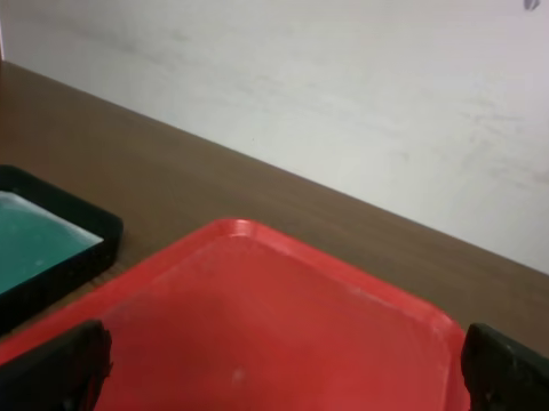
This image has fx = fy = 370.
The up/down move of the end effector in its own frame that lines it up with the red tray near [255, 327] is 16.9 cm down.
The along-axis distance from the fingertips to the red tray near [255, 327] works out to 18.6 cm.
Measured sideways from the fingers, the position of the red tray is 2.7 cm left.
